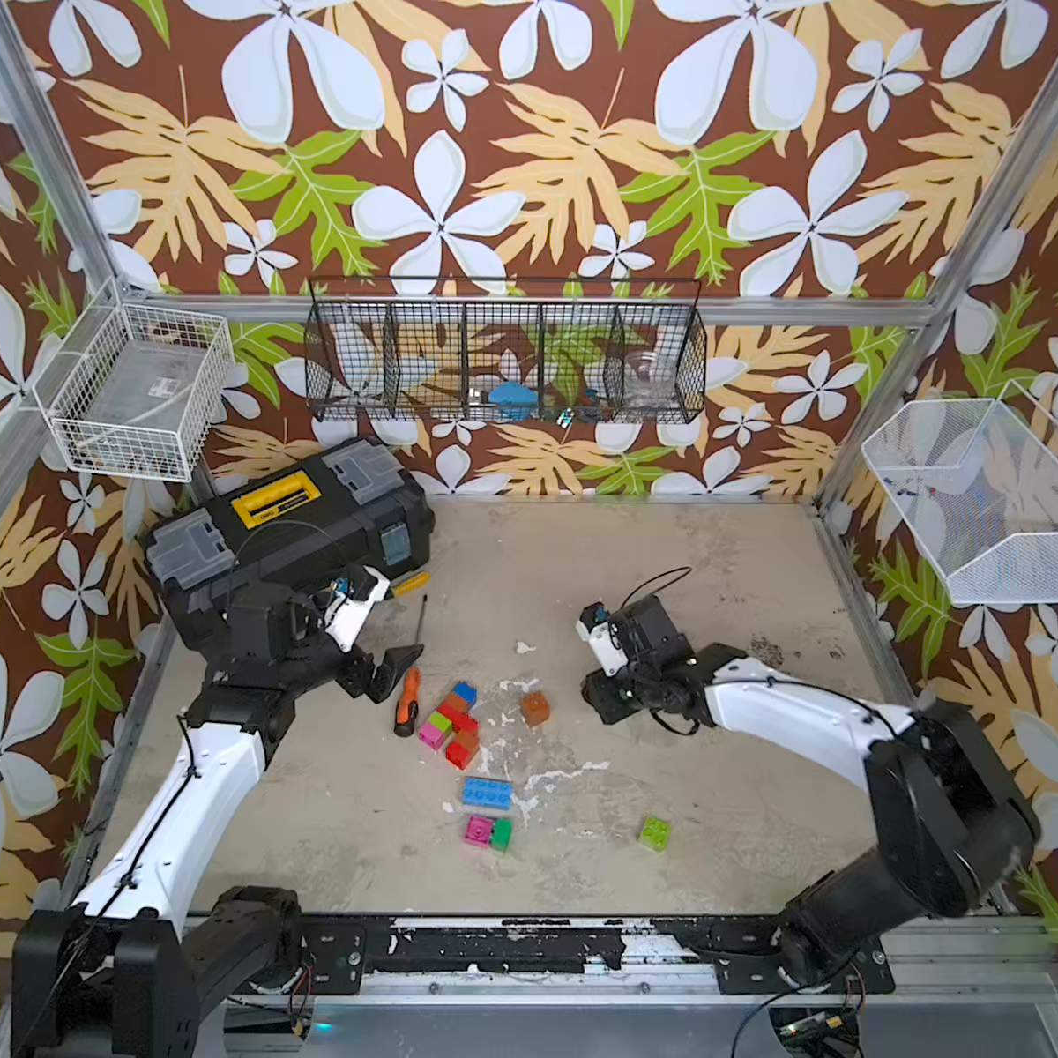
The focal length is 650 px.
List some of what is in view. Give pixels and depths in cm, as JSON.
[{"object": "red long lego brick", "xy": [460, 719], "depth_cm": 92.3}, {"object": "lime green lego brick", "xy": [656, 834], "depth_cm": 83.7}, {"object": "blue object in basket", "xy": [515, 400], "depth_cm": 96.1}, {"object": "black wire basket", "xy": [548, 351], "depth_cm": 98.7}, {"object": "dark green lego brick", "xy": [501, 833], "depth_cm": 83.5}, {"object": "magenta lego brick", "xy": [478, 831], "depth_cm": 83.5}]
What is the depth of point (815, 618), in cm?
106.8
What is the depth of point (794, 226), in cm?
87.4
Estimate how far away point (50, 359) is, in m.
0.798
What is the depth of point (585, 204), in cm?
85.0
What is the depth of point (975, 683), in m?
0.889
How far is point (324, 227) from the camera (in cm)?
87.3
